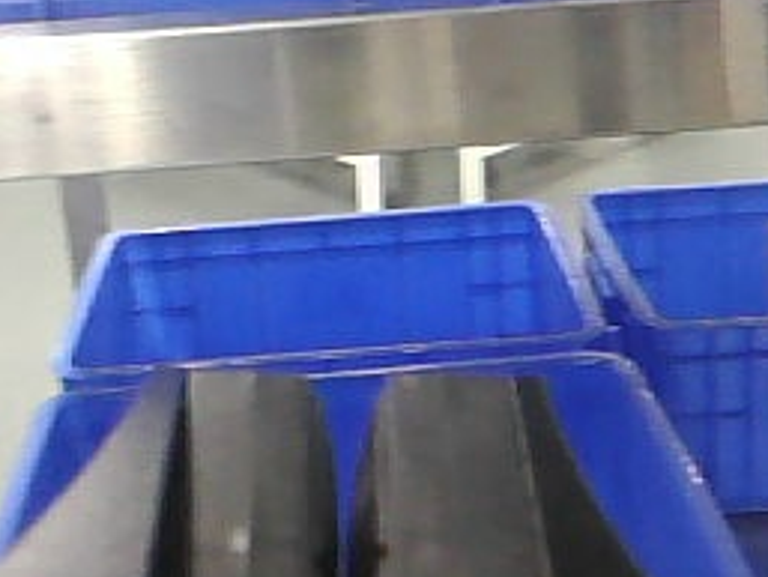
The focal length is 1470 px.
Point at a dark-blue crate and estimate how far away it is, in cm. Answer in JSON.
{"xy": [413, 285], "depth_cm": 143.0}
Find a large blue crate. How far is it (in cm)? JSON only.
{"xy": [679, 261], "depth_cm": 142.2}
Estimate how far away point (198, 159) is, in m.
0.61
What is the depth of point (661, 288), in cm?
142.3
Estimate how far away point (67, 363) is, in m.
1.12
